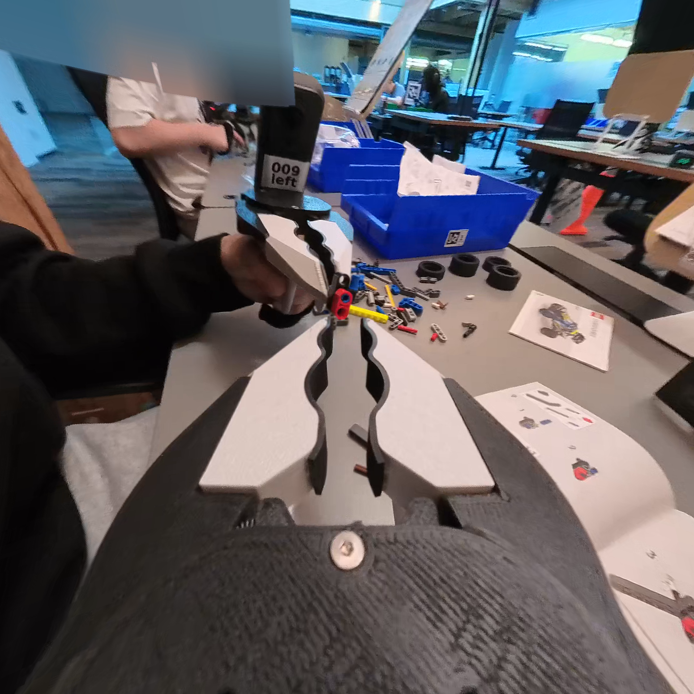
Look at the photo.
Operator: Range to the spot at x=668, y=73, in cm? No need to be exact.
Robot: 126 cm
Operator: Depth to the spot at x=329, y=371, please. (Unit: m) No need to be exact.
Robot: 0.29 m
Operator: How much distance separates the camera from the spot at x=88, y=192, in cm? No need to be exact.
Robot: 278 cm
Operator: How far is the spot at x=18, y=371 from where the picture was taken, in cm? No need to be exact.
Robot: 20 cm
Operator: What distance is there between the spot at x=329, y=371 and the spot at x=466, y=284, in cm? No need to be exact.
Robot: 29 cm
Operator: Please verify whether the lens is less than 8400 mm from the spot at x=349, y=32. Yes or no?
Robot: yes
